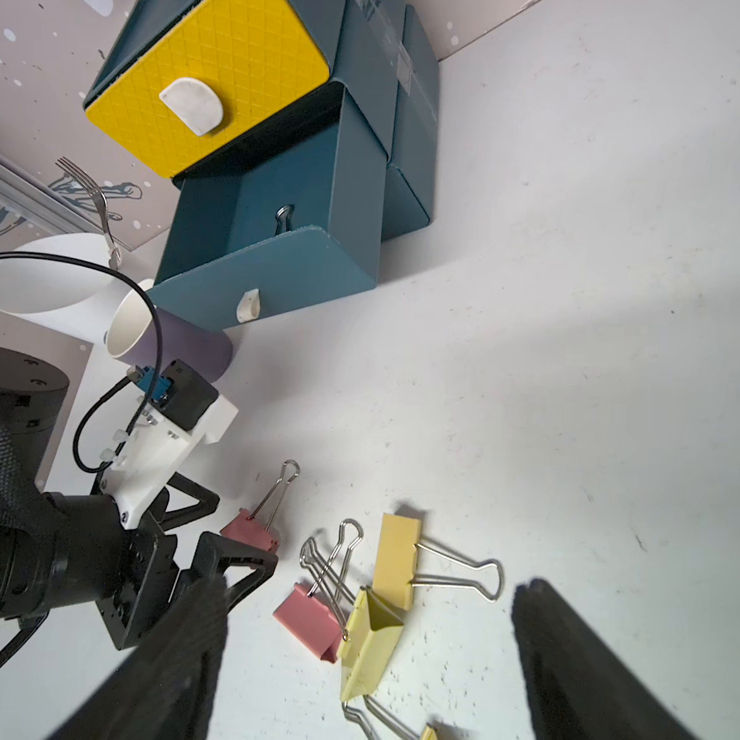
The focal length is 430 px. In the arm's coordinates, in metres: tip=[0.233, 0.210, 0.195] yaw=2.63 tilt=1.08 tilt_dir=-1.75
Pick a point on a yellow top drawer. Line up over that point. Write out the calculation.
Yellow top drawer: pixel (244, 45)
Where the gripper would land: (549, 612)
Error right in the image ≈ -0.081 m
Error up in the image ≈ 0.280 m
Image right, in the arm's axes = (cos(yaw), sin(yaw)) = (cos(2.63), sin(2.63)) = (-0.872, 0.490)
Image up, in the arm's axes = (-sin(yaw), cos(yaw)) = (-0.490, -0.872)
Move = error right × image right + error up × image up = -0.081 × (-0.872, 0.490) + 0.280 × (-0.490, -0.872) = (-0.067, -0.284) m
New position = tip + move = (0.233, 0.210) + (-0.067, -0.284) = (0.166, -0.074) m
Length of the move = √((-0.067)² + (-0.284)²) = 0.292 m
Lined up before the move (within 0.02 m)? 0.292 ≥ 0.02, so no
